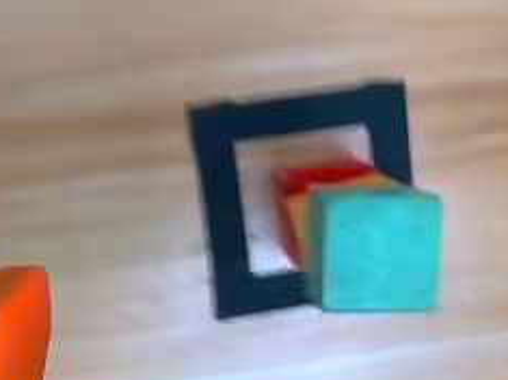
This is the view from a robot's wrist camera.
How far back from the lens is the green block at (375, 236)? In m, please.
0.300 m
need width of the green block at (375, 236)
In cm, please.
4.7 cm
